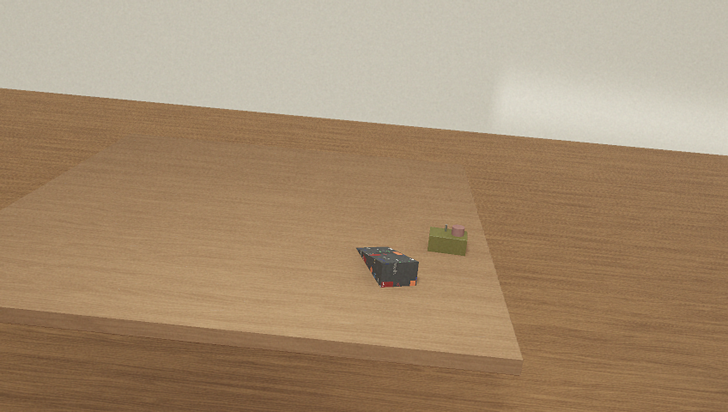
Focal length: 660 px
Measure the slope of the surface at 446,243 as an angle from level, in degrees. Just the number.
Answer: 90
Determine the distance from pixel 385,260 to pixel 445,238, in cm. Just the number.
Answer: 18.5
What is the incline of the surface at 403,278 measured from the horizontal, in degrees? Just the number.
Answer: 90
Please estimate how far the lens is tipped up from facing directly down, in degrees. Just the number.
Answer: 70
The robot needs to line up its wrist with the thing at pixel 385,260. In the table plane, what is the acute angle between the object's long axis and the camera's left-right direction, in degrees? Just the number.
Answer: 75
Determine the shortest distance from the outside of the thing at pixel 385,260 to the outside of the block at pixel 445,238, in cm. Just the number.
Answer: 7.3
